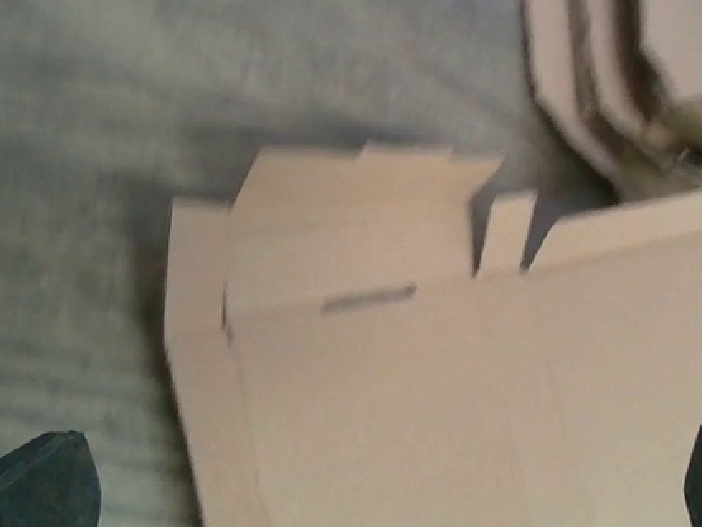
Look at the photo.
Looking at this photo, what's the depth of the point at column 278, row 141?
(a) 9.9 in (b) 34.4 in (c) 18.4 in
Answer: (a) 9.9 in
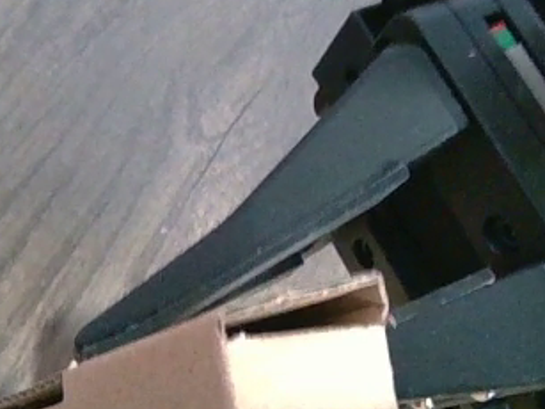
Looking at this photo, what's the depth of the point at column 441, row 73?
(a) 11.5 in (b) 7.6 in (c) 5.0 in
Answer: (c) 5.0 in
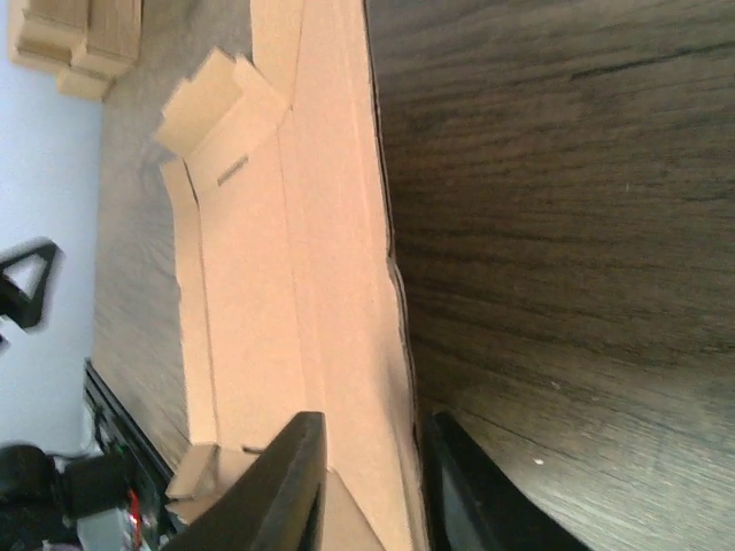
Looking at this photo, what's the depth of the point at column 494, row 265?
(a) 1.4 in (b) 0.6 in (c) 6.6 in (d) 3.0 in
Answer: (c) 6.6 in
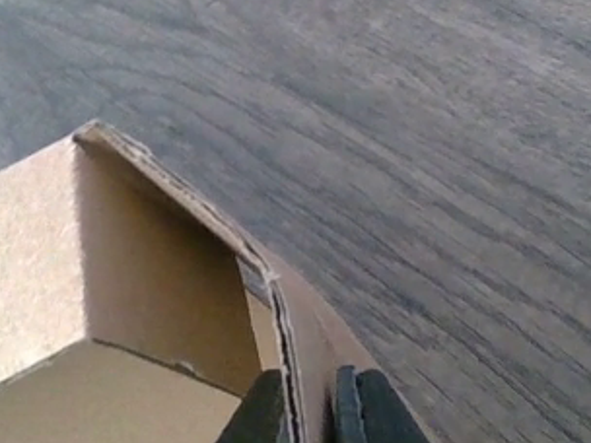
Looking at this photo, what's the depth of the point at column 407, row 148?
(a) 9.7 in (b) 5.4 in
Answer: (a) 9.7 in
